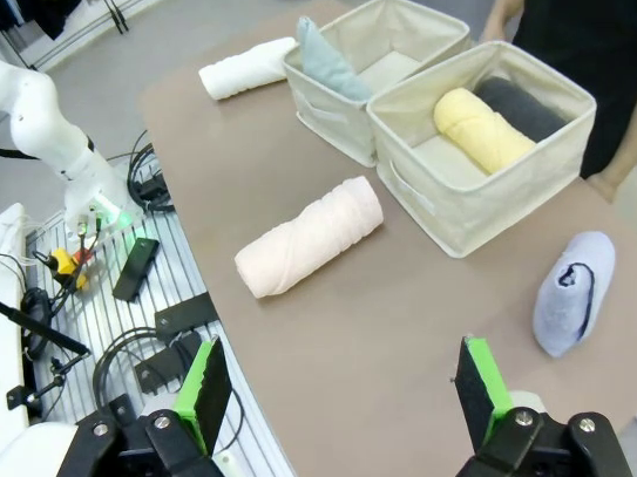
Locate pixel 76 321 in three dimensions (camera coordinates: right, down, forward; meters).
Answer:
(-0.556, 0.191, 0.859)

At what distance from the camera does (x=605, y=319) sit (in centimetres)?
47.6

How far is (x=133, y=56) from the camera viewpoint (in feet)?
10.003

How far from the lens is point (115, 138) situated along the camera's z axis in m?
2.464

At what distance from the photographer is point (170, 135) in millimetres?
877

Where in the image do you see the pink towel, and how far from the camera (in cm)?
(310, 234), 57.2 cm

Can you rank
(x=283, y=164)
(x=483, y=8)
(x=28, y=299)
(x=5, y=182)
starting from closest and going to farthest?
(x=283, y=164), (x=28, y=299), (x=483, y=8), (x=5, y=182)

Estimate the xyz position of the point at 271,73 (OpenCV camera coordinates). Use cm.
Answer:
(-10.1, -34.8, 85.0)

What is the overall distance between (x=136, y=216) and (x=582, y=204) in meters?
0.935

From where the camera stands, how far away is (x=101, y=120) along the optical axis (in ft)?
8.690

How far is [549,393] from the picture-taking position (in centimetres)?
45.1

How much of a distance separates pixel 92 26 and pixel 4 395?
4.021 metres

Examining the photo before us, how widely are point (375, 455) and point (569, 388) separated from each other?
0.257m

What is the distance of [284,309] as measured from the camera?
600 millimetres

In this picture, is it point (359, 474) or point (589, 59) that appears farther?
point (589, 59)

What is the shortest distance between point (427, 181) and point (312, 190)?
0.239 meters

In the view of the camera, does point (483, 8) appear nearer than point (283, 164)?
No

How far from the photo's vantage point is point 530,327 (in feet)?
1.646
